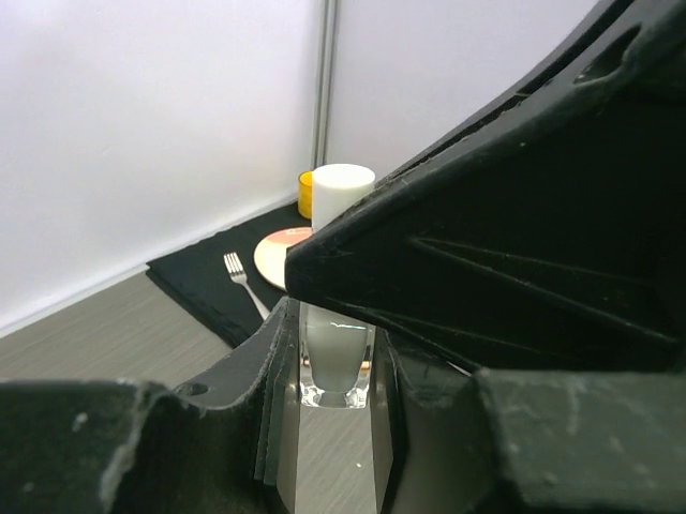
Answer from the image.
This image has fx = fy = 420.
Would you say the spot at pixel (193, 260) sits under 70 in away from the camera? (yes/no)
Yes.
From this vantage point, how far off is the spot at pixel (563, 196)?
The camera is 6.5 cm from the spot at pixel (563, 196).
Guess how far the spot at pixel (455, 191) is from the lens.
7.3 cm from the camera.
